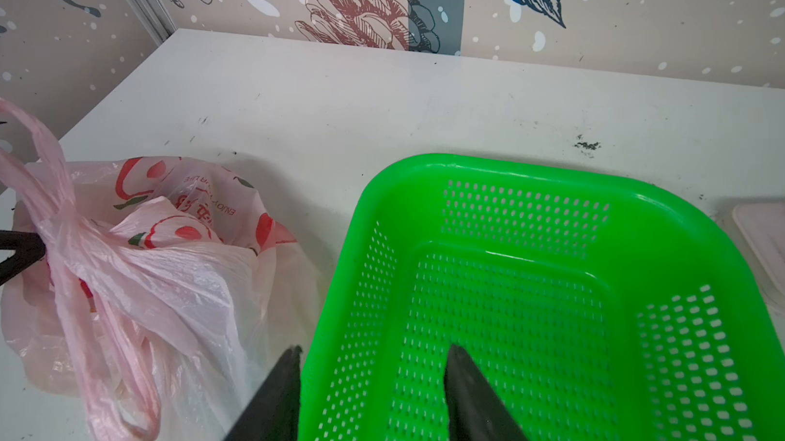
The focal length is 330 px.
### What is the forward (approach-axis) distance from the jaw tips to the pink plastic bag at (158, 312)?
a: 361mm
b: 83mm
c: 136mm
d: 222mm
b: 83mm

### Exercise: find the lateral displacement from the fingertips to the pink plastic bag.
a: 131mm to the left
b: 131mm to the right
a: 131mm to the left

